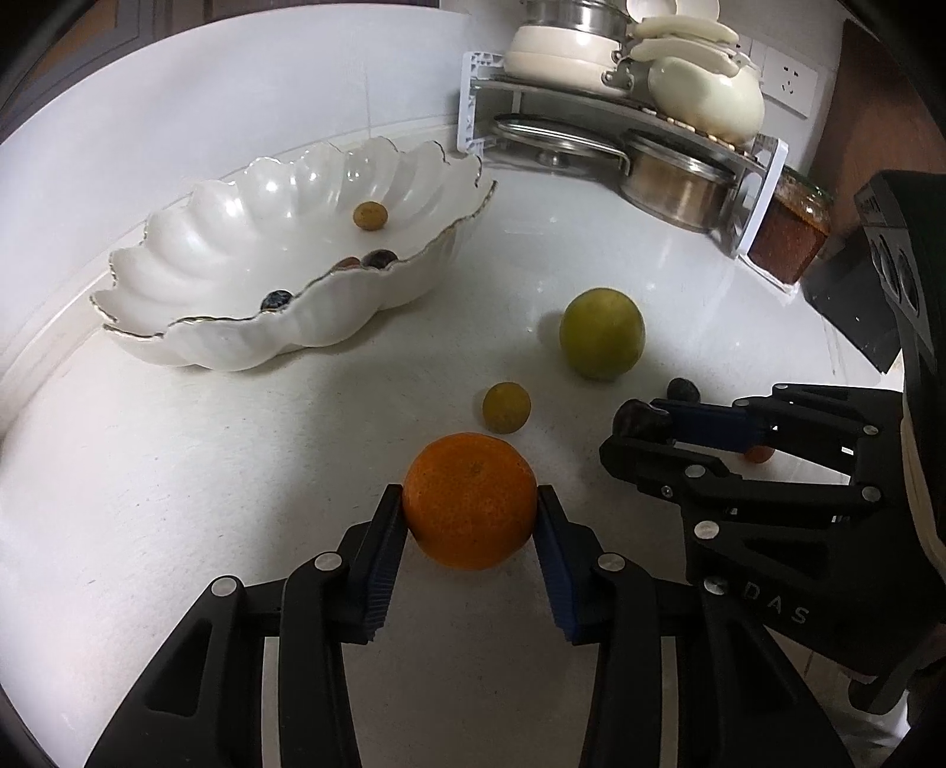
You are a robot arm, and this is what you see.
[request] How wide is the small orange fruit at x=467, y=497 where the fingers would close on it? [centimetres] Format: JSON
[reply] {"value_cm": 4.1}
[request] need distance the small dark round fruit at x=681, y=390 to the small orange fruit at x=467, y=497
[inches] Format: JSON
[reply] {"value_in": 5.7}
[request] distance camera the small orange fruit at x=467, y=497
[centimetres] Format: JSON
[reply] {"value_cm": 10.0}
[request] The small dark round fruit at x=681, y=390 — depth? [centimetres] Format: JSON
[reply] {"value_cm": 17.7}
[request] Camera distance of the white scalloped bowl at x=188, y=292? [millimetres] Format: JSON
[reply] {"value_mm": 213}
